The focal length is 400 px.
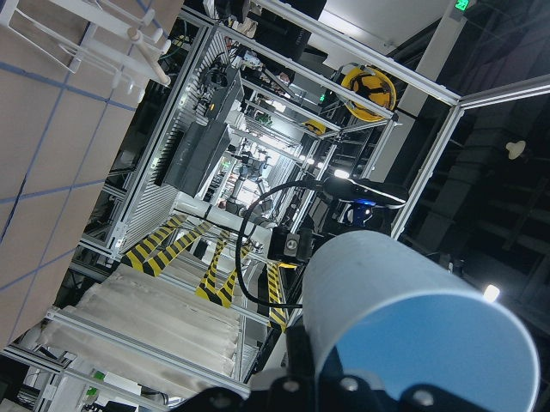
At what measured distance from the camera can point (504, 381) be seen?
0.138 metres

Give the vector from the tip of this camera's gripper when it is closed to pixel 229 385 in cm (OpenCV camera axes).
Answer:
(-17.5, 55.6, 120.9)

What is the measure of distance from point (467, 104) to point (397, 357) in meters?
1.171

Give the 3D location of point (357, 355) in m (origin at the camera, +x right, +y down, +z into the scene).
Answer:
(0.039, 0.072, 0.194)

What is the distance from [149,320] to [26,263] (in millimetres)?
2004

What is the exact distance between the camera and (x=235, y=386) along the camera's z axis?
4.498 ft

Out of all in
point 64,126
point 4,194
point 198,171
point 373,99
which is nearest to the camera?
point 4,194

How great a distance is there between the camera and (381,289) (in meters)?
0.132

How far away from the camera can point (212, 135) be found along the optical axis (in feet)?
6.628

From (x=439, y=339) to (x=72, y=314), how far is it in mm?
1421

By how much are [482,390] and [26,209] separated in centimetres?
93.0

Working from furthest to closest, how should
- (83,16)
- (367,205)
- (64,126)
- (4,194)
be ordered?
1. (64,126)
2. (4,194)
3. (83,16)
4. (367,205)

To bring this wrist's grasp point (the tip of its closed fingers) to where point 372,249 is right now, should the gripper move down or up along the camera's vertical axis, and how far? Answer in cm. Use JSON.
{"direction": "up", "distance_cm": 3.9}

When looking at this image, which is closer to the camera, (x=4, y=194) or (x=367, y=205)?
(x=367, y=205)

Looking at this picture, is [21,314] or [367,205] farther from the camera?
[21,314]

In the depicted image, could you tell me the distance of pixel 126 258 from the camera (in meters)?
1.958

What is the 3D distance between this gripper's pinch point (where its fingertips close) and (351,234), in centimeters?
6.7

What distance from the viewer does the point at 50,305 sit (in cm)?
129.7

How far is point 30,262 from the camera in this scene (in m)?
0.992

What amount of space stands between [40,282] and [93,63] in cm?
68.0

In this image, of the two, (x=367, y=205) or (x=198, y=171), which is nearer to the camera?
(x=367, y=205)

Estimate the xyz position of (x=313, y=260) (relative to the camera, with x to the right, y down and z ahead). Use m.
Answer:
(0.018, 0.026, 0.199)

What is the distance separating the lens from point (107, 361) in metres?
2.183

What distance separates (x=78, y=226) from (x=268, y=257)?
1.073m

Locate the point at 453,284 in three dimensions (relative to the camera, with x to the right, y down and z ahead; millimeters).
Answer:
(59, 26, 133)

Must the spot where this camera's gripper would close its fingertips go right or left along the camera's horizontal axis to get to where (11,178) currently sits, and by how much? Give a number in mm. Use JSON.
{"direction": "left", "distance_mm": 507}

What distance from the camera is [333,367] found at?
125mm
